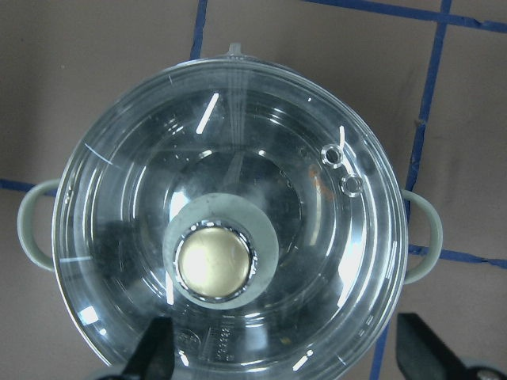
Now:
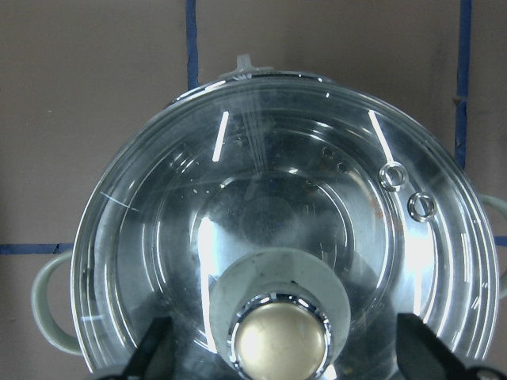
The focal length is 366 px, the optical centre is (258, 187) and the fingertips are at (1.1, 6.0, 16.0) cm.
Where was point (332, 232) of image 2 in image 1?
[288, 210]
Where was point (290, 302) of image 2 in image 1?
[230, 231]
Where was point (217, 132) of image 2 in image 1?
[205, 108]
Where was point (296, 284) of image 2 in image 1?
[238, 222]
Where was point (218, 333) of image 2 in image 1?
[168, 255]
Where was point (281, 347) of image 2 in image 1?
[214, 262]
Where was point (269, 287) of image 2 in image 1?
[216, 217]
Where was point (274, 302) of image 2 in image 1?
[217, 227]
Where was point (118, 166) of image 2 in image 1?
[113, 111]
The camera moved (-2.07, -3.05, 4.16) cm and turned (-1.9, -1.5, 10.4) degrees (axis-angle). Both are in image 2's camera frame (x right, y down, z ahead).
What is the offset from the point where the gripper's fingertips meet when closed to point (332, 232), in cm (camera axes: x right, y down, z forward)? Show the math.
Match in image 1: (288, 210)
Lens distortion: small
Without the rotation = (288, 210) rotated by (1.9, 1.5, -10.4) degrees = (300, 191)
Parallax in y = 191 − 232 = -41 px
Pixels from centre = 191 − 187 = 4 px
Depth = (focal length × move down − pixels from centre × move ahead) / parallax = (366 × (-3.05) − 4 × 4.16) / (-41) = (-1116.3 − 16.64) / (-41) = -1132.94 / (-41) = 27.6 cm
Right of the camera = (x − centre x) × depth / focal length = (332 − 258) × 27.6 / 366 = 5.6 cm
Down from the camera = (y − centre y) × depth / focal length = (232 − 187) × 27.6 / 366 = 3.4 cm
From the fingertips = (right, down, depth) − fingertips = (5.6, 3.4, 27.6) − (1.1, 6.0, 16.0) = (4.5, -2.6, 11.6) cm
Is that point where the fingertips would close? no
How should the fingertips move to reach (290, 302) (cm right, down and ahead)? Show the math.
Match in image 1: (230, 231)
Lens distortion: small
Without the rotation = (230, 231) rotated by (1.9, 1.5, -10.4) degrees = (247, 222)
Parallax in y = 222 − 302 = -80 px
Pixels from centre = 222 − 187 = 35 px
Depth = (focal length × move down − pixels from centre × move ahead) / parallax = (366 × (-3.05) − 35 × 4.16) / (-80) = (-1116.3 − 145.6) / (-80) = -1261.9 / (-80) = 15.8 cm
Right of the camera = (x − centre x) × depth / focal length = (290 − 258) × 15.8 / 366 = 1.4 cm
Down from the camera = (y − centre y) × depth / focal length = (302 − 187) × 15.8 / 366 = 5.0 cm
From the fingertips = (right, down, depth) − fingertips = (1.4, 5.0, 15.8) − (1.1, 6.0, 16.0) = (0.3, -1.0, -0.2) cm
Is that point where the fingertips would close? maybe
